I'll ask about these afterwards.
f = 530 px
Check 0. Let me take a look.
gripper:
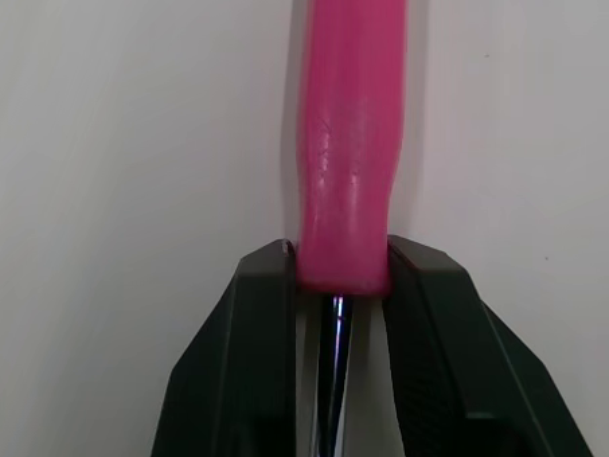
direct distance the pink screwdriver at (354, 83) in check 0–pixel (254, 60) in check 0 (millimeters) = 31
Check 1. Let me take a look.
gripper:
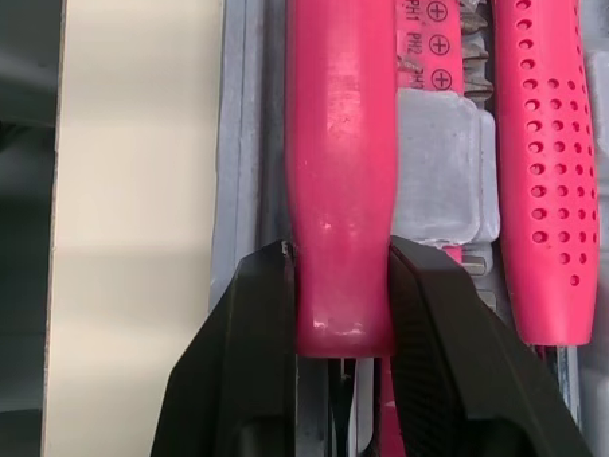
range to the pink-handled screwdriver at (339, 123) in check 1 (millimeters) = 89
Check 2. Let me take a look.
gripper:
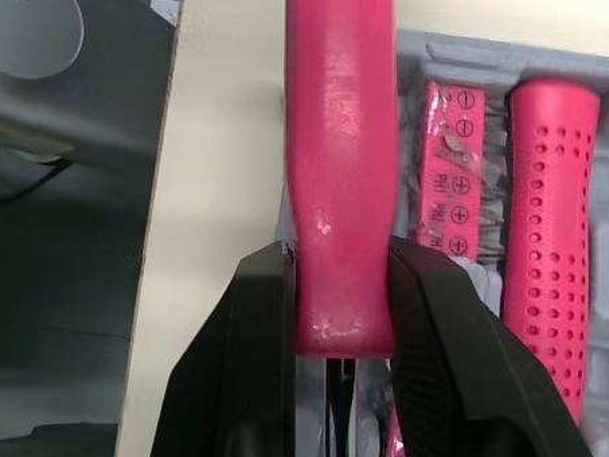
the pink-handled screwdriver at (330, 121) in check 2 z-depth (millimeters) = 90
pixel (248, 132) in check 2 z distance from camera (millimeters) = 154
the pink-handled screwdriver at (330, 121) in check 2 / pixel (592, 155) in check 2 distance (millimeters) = 86
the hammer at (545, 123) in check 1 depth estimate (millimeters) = 108
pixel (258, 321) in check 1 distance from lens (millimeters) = 70
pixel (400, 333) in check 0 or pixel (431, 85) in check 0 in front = pixel (400, 333) in check 0
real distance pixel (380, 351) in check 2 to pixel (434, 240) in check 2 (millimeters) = 53
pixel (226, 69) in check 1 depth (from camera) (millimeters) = 101
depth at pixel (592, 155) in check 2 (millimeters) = 138
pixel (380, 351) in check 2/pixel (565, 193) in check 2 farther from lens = pixel (565, 193) in check 2
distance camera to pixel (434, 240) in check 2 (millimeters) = 132
